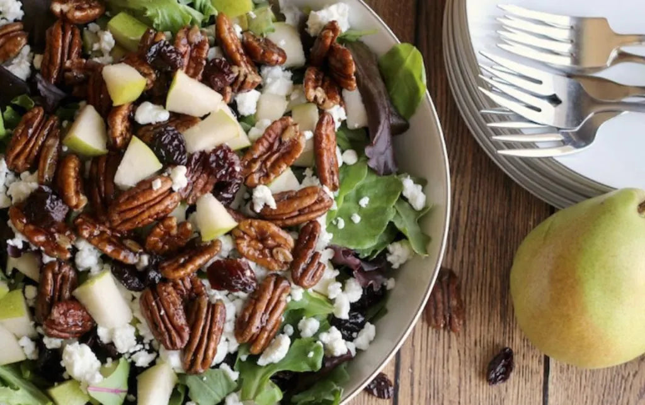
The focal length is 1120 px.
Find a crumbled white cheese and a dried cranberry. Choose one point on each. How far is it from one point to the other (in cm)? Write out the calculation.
Crumbled white cheese: pixel (81, 363), depth ≈ 43.8 cm
Dried cranberry: pixel (232, 275), depth ≈ 44.5 cm
Gap in the image plane ≈ 6.7 cm
Depth gap = 44.5 − 43.8 = 0.7 cm
Straight-line distance = √(gap in the image plane² + depth gap²) = √(6.7² + 0.7²) = 6.7 cm
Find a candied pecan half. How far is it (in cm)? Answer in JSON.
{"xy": [326, 152], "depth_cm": 45.7}
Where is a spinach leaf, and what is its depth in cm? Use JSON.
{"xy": [404, 77], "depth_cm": 47.6}
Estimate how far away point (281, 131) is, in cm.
45.7
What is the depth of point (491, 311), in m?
0.52
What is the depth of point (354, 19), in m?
0.48
